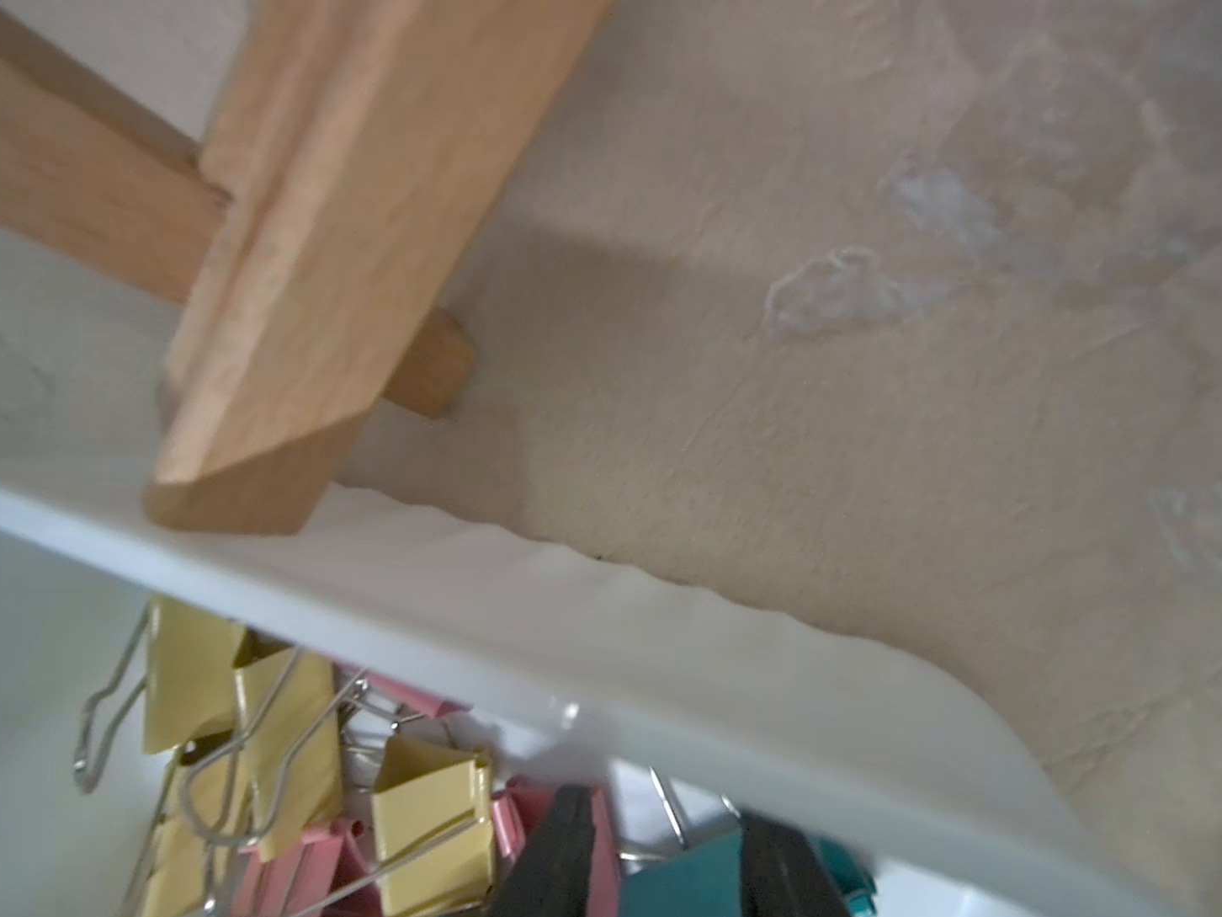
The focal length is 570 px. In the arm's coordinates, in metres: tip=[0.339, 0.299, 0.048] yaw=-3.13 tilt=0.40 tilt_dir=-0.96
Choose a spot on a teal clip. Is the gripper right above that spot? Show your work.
Teal clip: pixel (680, 882)
Where the gripper would land: (704, 717)
Gap right in the image: about -0.003 m
Gap up in the image: about -0.032 m
Image right, in the arm's axes = (cos(yaw), sin(yaw)) = (cos(-3.13), sin(-3.13)) = (-1.000, -0.012)
Image up, in the arm's axes = (-sin(yaw), cos(yaw)) = (0.012, -1.000)
Move = gap right * image right + gap up * image up = -0.003 * (-1.000, -0.012) + (-0.032) * (0.012, -1.000) = (0.003, 0.032) m
Target = tip + move = (0.339, 0.299) + (0.003, 0.032) = (0.342, 0.331) m
Length of the move = sqrt(0.003^2 + 0.032^2) = 0.032 m
Lined up (within 0.02 m)? 0.032 >= 0.02, so no
